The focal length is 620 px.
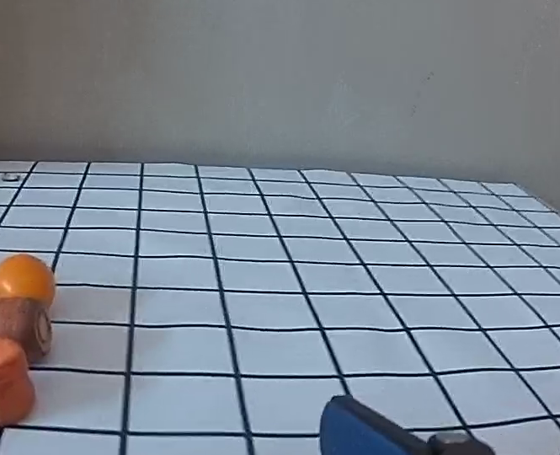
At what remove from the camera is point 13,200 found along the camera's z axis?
43.0 centimetres

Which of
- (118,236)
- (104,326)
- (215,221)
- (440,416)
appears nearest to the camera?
(440,416)

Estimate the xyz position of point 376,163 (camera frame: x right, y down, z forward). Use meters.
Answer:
(0.096, -0.062, 0.611)

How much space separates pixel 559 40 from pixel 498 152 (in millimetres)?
142

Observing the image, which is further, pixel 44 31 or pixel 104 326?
pixel 44 31

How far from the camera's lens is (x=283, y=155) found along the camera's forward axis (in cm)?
59.0

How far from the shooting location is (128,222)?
0.418 meters

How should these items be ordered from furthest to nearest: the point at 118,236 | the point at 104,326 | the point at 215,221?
the point at 215,221, the point at 118,236, the point at 104,326

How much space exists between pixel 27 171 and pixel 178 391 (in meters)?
0.318

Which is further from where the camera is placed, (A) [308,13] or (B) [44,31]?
(A) [308,13]

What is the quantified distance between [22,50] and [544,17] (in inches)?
20.49

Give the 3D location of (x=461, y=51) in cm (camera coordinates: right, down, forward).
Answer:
(18.5, -17.1, 59.0)

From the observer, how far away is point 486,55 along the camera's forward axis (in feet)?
1.956

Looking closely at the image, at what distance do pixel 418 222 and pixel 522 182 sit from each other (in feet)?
0.769

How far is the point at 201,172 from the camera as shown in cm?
54.1

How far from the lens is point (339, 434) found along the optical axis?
0.126 m

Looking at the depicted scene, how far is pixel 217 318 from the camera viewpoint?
311 mm

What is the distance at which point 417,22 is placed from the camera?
57.3 centimetres

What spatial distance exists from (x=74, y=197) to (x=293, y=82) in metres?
0.233

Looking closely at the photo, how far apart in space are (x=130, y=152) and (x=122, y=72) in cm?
7.4

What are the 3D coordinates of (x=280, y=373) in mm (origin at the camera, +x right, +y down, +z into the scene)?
(1, 64, 274)

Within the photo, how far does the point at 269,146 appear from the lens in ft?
1.921

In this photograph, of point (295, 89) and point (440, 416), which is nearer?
point (440, 416)
